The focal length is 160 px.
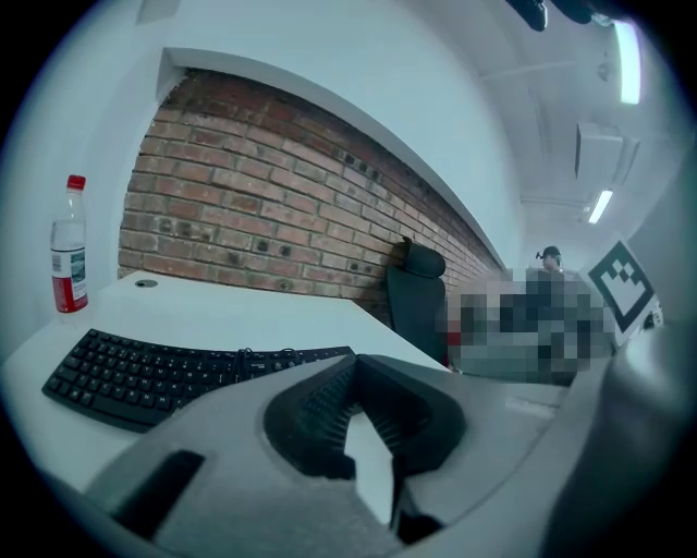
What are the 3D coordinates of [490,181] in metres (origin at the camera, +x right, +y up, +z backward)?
(1.138, 0.790, -0.989)

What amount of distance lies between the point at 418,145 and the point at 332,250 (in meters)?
0.564

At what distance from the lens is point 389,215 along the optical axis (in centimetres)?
72.6

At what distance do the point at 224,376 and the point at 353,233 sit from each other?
607 millimetres

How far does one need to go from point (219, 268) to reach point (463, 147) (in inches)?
52.33

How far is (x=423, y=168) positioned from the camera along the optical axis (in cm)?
62.8

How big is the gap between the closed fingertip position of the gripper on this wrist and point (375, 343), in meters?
0.309

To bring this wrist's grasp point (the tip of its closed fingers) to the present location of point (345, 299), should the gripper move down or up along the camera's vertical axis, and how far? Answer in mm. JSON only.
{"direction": "down", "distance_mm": 40}

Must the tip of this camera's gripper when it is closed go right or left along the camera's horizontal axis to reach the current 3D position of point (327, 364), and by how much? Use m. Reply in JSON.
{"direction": "left", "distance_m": 0.023}

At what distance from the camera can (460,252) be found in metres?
1.186

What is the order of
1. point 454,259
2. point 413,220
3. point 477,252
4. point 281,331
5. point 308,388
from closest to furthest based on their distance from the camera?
1. point 308,388
2. point 281,331
3. point 413,220
4. point 454,259
5. point 477,252

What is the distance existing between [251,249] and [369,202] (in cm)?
49.5

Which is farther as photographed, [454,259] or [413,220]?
[454,259]

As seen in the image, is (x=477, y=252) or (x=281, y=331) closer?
(x=281, y=331)

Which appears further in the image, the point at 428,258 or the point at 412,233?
the point at 412,233

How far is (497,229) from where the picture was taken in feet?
4.135

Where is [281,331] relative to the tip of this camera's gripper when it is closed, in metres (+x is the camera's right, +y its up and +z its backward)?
(-0.159, -0.064, -0.221)

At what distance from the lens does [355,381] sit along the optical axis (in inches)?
3.91

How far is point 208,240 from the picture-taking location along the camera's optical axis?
1.315 feet

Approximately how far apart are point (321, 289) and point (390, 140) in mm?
644

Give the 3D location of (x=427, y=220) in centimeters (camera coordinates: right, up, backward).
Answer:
(44.3, 33.4, -88.0)

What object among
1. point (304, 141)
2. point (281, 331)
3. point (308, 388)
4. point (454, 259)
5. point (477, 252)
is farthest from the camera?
point (477, 252)

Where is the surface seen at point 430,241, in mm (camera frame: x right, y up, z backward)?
(485, 224, -937)

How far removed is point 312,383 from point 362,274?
663mm

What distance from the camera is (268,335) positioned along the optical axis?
30.4cm

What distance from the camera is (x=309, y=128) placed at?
455mm

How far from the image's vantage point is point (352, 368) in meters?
0.096
